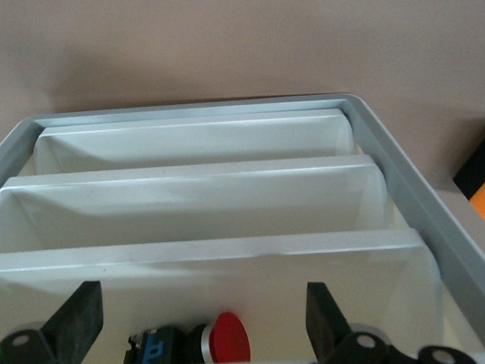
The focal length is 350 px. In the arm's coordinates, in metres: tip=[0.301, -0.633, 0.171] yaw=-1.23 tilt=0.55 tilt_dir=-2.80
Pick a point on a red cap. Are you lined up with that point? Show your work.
Red cap: at (229, 346)
Spot straight below the gripper: (205, 264)
Gap right in the picture ≈ 0.012 m
Gap up in the picture ≈ -0.058 m
Picture right, in the arm's axes = (cos(yaw), sin(yaw)) = (cos(-1.23), sin(-1.23)) = (0.334, -0.942)
Picture up, in the arm's axes = (-sin(yaw), cos(yaw)) = (0.942, 0.334)
Move = gap right · picture right + gap up · picture up = 0.012 · (0.334, -0.942) + (-0.058) · (0.942, 0.334) = (-0.051, -0.031) m
New position = tip + move = (0.301, -0.633) + (-0.051, -0.031) = (0.250, -0.664) m
Distance to move = √((-0.051)² + (-0.031)²) = 0.060 m
Lined up (within 0.02 m)? 0.060 ≥ 0.02, so no
